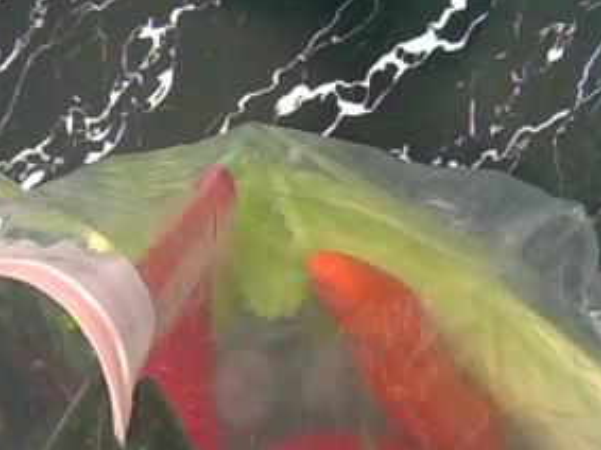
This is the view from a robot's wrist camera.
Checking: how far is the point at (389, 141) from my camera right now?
47.5 centimetres
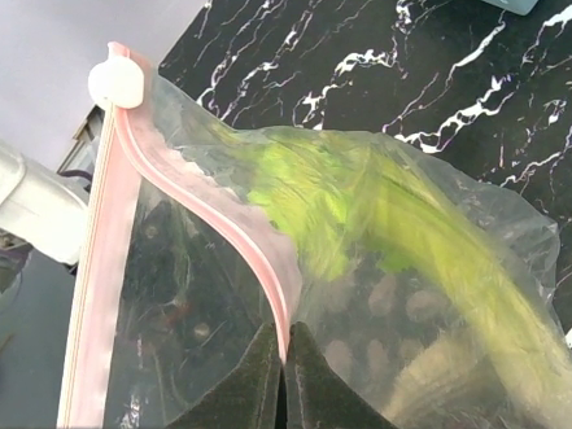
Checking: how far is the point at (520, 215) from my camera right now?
41.5 centimetres
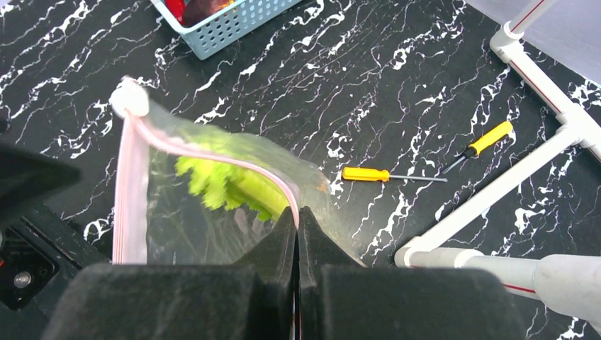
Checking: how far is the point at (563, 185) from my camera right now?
48.2 centimetres
